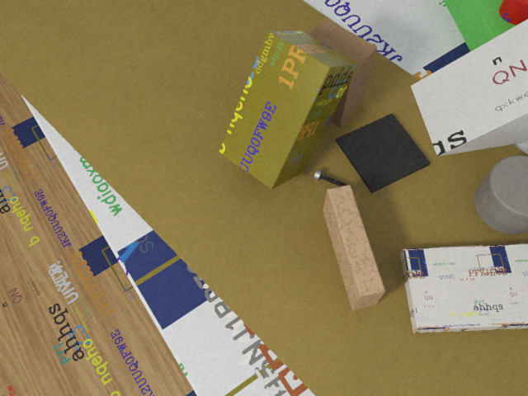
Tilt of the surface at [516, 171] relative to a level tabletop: 0 degrees
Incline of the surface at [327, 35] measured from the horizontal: 0 degrees
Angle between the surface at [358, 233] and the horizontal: 0 degrees
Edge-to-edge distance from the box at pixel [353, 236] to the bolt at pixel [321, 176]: 1.2cm
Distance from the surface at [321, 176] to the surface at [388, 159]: 5.0cm
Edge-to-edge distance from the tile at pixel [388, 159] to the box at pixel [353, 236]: 2.2cm
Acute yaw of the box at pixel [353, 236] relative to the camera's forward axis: 10 degrees
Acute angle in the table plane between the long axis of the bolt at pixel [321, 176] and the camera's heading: 62 degrees
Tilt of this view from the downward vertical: 26 degrees
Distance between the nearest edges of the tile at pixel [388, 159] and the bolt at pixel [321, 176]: 1.2cm
